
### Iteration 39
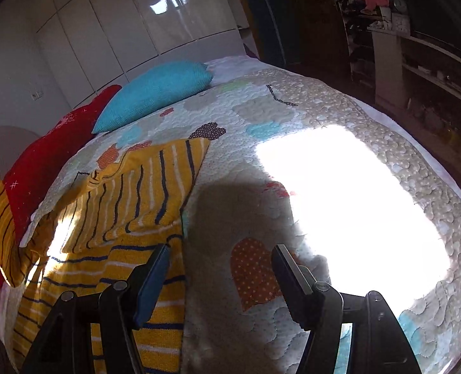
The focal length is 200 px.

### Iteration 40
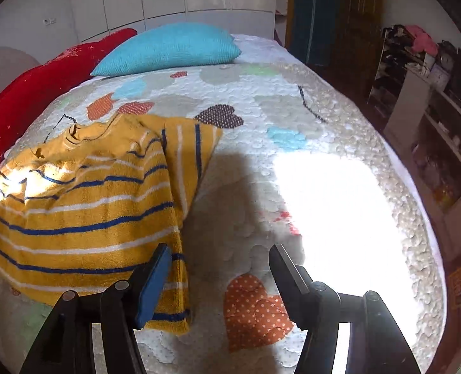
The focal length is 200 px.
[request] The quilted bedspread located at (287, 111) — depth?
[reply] around 11.5 inches
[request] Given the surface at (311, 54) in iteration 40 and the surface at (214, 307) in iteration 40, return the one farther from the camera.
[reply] the surface at (311, 54) in iteration 40
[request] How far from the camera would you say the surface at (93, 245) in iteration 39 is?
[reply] around 8.2 inches
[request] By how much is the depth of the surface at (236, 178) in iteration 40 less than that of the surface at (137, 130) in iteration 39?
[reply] 10.8 inches
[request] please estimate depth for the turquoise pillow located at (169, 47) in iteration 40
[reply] around 15.8 inches
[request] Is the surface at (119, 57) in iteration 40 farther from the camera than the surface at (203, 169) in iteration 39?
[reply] yes
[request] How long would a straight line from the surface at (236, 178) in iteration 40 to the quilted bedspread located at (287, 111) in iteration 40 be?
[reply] around 6.6 inches
